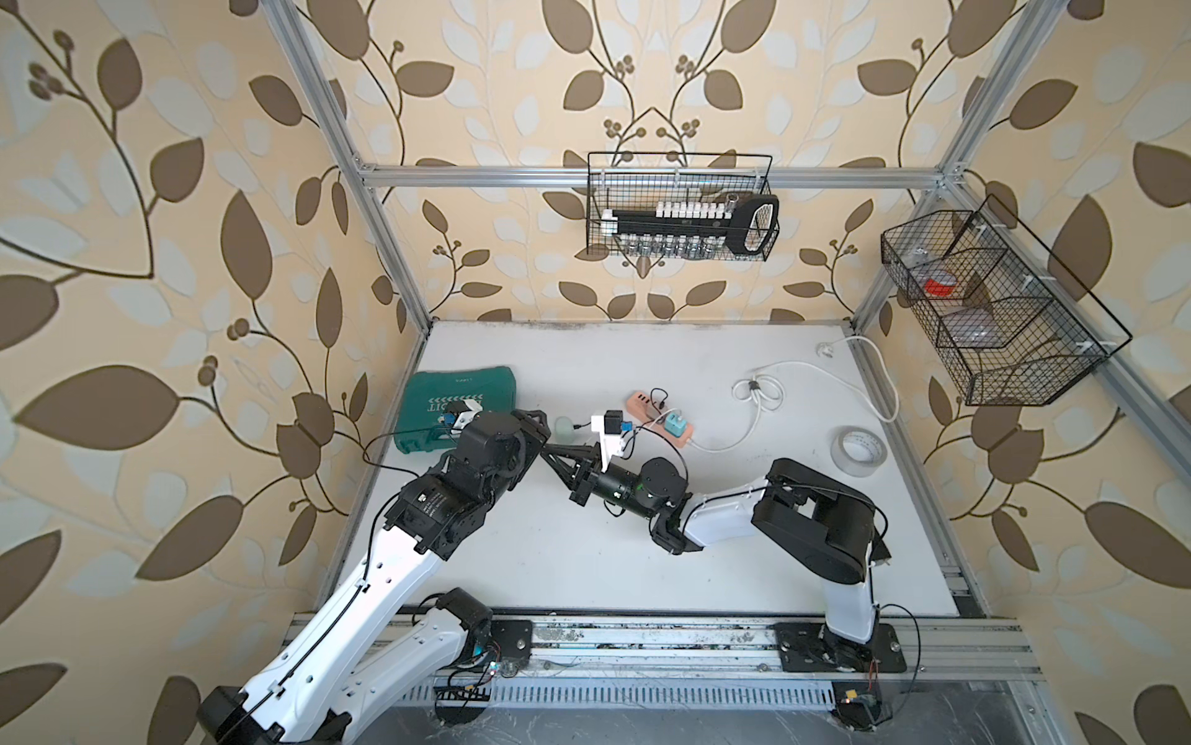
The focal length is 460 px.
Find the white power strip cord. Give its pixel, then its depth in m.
(758, 392), 1.034 m
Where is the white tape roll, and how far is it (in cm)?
(858, 452), 97.4 cm
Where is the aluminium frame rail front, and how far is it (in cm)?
(578, 660), 74.1 cm
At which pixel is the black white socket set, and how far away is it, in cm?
(744, 223), 84.8 cm
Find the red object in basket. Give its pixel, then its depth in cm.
(939, 284), 81.3 cm
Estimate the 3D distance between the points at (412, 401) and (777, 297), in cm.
92.9
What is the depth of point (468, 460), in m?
0.520
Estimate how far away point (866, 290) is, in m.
1.174
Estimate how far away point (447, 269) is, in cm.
113.6
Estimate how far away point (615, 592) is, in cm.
82.8
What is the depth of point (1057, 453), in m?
0.711
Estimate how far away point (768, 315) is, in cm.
124.4
